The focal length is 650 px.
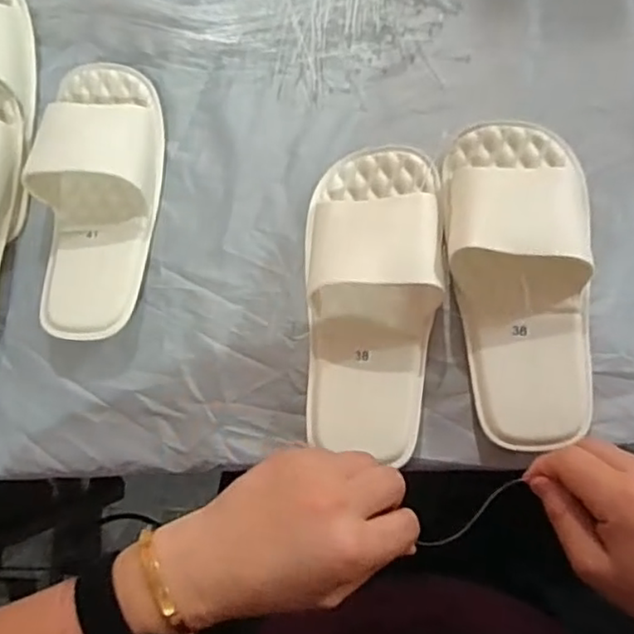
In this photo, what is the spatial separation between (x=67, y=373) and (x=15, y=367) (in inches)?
2.26

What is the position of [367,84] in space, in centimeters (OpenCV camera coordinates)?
(4.0, -18.7, 52.6)

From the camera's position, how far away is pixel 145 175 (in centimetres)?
52.1

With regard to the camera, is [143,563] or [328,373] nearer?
[143,563]

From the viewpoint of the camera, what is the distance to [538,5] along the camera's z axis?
0.515 meters

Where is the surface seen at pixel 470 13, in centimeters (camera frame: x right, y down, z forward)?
(12.3, -24.4, 52.5)

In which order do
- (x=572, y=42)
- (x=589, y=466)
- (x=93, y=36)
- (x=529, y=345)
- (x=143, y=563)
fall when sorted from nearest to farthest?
(x=143, y=563) → (x=589, y=466) → (x=529, y=345) → (x=572, y=42) → (x=93, y=36)

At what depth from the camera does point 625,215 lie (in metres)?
0.468

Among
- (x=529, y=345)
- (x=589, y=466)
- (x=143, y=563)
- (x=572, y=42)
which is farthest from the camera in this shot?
(x=572, y=42)

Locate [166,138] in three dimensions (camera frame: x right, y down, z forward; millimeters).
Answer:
(-125, -148, 542)

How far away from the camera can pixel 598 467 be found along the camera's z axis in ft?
1.165

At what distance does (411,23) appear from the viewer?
528mm

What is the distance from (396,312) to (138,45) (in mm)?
326

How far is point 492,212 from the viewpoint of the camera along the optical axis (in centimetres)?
44.9

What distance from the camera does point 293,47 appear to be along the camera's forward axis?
0.535 m

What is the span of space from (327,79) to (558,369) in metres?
0.290

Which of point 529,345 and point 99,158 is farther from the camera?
point 99,158

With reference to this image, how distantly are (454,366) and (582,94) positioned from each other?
228 mm

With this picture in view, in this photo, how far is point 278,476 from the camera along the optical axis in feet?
1.104

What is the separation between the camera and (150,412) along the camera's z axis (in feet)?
1.656

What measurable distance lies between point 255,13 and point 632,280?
36.7cm

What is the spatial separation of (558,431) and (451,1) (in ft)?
1.144

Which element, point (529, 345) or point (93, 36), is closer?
point (529, 345)
